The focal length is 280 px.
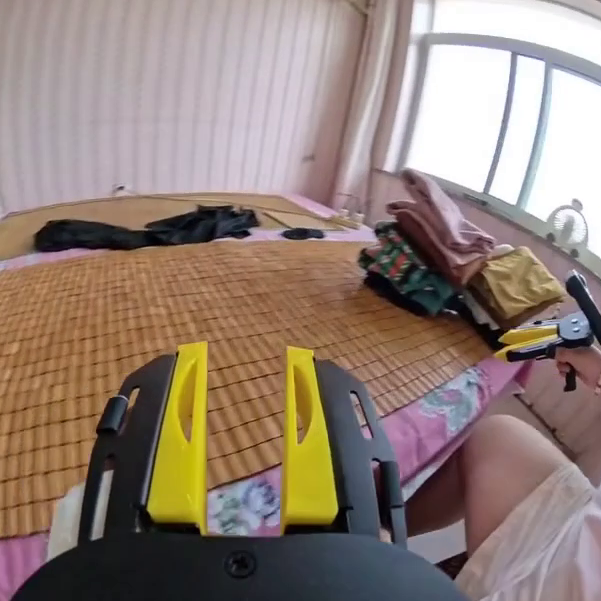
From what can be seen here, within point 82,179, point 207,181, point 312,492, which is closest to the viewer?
point 312,492

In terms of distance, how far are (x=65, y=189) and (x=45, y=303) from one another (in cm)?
146.5

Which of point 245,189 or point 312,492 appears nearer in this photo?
point 312,492

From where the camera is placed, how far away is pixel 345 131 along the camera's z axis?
2462 millimetres

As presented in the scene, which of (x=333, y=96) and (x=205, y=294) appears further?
(x=333, y=96)

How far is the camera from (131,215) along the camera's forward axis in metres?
1.323

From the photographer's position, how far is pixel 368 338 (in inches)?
29.99

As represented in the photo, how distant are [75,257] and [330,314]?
93.6 centimetres

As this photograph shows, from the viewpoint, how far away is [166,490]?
53 millimetres

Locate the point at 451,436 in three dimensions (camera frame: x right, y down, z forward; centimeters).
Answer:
(36.7, 29.9, 56.8)

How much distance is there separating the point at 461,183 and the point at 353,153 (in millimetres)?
970

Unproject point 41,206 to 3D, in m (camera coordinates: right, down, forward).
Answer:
(-1.727, -0.743, 1.365)

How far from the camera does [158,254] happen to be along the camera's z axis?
0.963 m

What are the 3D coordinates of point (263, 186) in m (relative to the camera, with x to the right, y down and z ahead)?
(-0.300, -1.018, 2.413)

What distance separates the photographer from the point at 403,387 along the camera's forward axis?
615mm

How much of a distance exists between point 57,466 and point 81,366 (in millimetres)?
226

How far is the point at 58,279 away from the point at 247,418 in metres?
0.773

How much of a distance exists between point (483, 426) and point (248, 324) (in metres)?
0.591

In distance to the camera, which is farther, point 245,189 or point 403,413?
point 245,189

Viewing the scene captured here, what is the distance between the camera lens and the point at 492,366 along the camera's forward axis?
0.808 metres

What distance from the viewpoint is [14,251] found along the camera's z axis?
2.646ft

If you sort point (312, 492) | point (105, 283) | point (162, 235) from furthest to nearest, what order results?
1. point (162, 235)
2. point (105, 283)
3. point (312, 492)

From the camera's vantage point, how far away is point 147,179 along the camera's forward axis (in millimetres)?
1781
